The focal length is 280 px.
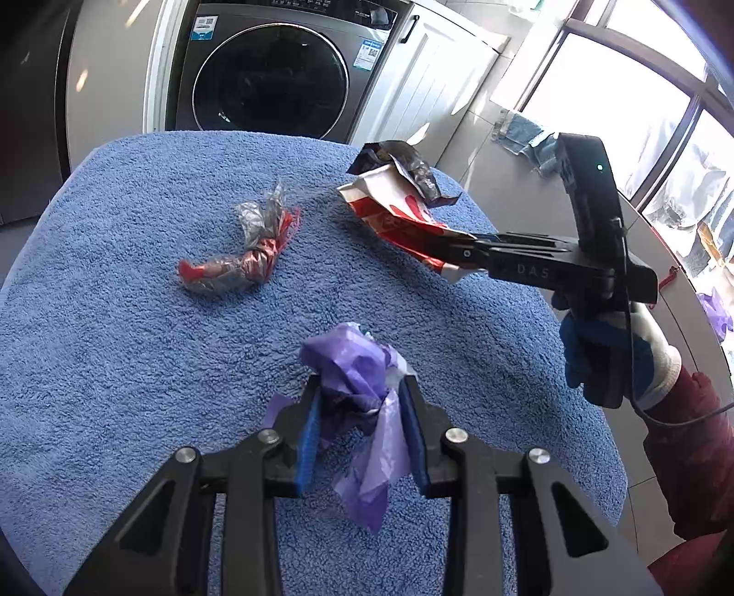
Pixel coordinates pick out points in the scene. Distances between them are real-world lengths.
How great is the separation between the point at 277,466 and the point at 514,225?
3.071 ft

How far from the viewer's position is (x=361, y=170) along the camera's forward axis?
9.62 inches

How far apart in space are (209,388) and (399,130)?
108.0 cm

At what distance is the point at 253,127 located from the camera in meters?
0.70

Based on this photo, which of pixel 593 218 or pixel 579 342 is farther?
pixel 579 342

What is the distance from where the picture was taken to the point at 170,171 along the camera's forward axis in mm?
216

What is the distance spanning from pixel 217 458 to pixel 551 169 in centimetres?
92.8

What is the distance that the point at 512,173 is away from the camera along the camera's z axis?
75.8 centimetres

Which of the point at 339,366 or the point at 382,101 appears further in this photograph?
the point at 382,101

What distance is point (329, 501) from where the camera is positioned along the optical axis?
0.12 meters

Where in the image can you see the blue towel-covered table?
(115, 344)

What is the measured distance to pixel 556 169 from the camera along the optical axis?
23.90 inches

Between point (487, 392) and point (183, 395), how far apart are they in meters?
0.20

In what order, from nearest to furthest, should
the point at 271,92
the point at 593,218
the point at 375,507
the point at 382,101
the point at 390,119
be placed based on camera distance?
the point at 375,507 < the point at 593,218 < the point at 271,92 < the point at 382,101 < the point at 390,119

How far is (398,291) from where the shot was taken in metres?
0.22

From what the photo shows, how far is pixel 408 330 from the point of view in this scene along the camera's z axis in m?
0.20

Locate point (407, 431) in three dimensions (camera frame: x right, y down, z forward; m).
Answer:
(0.016, 0.043, 0.092)

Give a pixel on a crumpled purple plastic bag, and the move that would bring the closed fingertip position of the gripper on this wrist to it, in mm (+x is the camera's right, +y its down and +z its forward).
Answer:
(353, 367), offset (-3, -13, -29)

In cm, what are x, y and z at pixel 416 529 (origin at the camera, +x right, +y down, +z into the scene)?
(2.9, 11.9, 11.6)
